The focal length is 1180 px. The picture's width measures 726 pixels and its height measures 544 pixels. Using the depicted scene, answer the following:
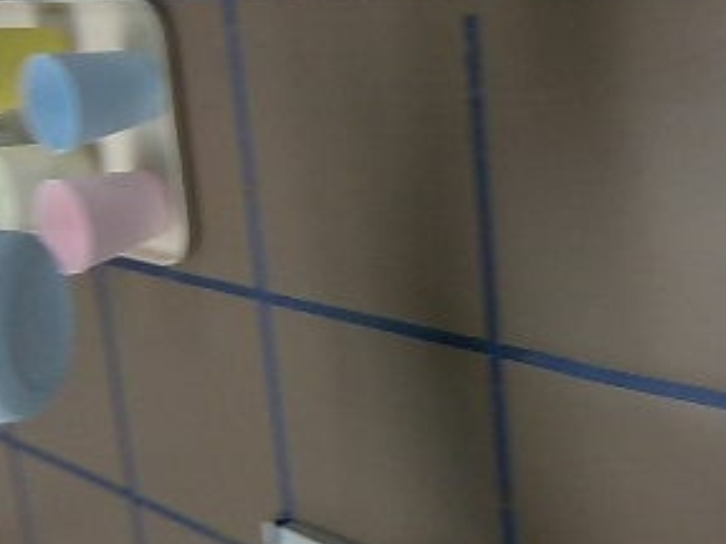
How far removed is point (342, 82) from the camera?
798 millimetres

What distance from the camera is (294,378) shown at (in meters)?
0.942

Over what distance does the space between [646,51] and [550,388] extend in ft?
0.764

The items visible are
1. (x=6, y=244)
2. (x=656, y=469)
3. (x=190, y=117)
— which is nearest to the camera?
(x=6, y=244)

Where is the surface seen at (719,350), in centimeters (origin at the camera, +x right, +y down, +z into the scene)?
(19.6, 4.4, 63.7)

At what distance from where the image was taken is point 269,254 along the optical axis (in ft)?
3.007

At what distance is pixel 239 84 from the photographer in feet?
2.894

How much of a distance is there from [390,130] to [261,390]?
0.292 meters

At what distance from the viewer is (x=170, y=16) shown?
0.919 metres

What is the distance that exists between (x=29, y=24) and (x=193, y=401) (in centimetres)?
36.1

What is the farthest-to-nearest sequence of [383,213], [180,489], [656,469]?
[180,489]
[383,213]
[656,469]

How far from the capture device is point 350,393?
895 millimetres

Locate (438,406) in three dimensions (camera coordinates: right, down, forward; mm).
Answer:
(53, 92, 824)

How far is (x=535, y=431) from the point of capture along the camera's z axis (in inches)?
30.00

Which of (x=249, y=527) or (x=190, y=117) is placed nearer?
(x=190, y=117)

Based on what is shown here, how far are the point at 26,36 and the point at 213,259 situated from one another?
248 mm

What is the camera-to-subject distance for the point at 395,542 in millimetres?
906

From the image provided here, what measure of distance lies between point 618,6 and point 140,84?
44.3cm

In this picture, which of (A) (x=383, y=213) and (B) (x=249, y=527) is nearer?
(A) (x=383, y=213)

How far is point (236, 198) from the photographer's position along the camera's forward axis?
92.7cm

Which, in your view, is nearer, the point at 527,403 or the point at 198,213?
the point at 527,403

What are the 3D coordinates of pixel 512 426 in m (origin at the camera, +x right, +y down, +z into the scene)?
(0.098, 0.101, 0.777)

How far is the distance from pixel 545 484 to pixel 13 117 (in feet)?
1.998
